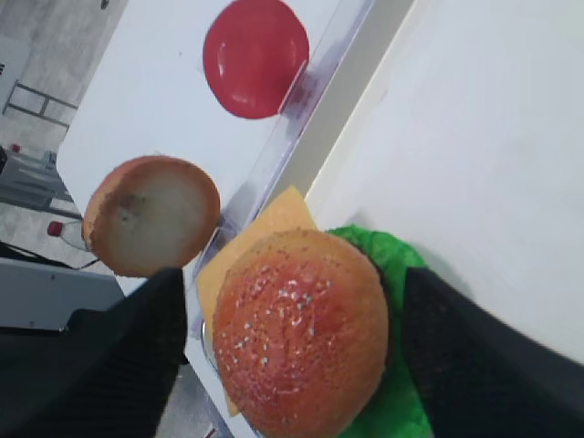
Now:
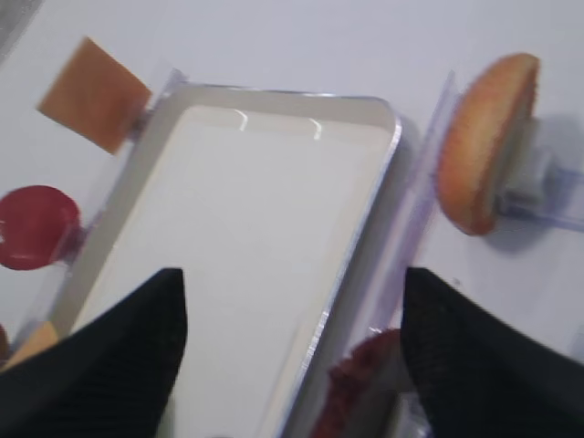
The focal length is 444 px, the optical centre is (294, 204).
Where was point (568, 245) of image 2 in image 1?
out of view
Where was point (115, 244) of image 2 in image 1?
[360, 94]
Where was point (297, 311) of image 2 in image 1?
out of view
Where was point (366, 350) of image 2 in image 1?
out of view
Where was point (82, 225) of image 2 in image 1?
[310, 68]
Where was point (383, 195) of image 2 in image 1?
out of view
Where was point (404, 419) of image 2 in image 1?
out of view
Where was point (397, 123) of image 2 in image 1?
out of view
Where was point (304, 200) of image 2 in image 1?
out of view
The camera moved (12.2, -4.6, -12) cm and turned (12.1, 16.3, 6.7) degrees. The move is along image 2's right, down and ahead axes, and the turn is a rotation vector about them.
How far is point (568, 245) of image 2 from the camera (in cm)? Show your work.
Same point in image 1: out of view, so can't triangulate
Depth ~ 24.2 cm
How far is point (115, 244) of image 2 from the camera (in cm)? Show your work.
Same point in image 1: (360, 94)
Lens distortion: small
With the camera's turn undone = (360, 94) rotated by (-12.1, -16.3, -6.7) degrees = (225, 191)
Parallax in x = 225 - 115 = 110 px
Pixels from centre = 225 - 294 = -69 px
Depth = (focal length * move right - pixels from centre * move ahead) / parallax = (444 * 12.2 - (-69) * (-12)) / 110 = (5416.8 - 828) / 110 = 4588.8 / 110 = 41.7 cm
